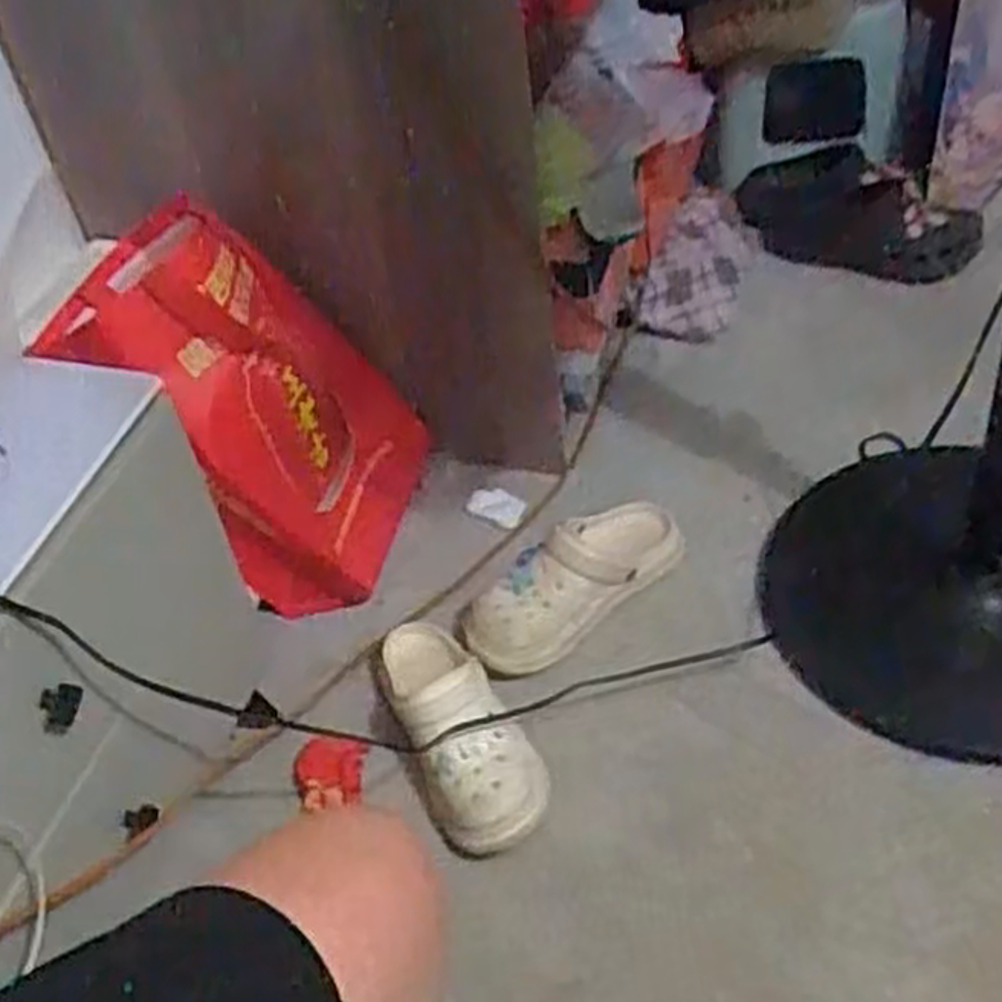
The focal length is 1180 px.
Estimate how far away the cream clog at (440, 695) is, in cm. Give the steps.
Edges: (419, 620), (507, 849)
True size ≈ 23.4 cm
Size in pixels = √((507 - 419)² + (849 - 620)²) = 245 px
Depth = focal length · true size / size in pixels = 1180 · 23.4 / 245 = 112.7 cm
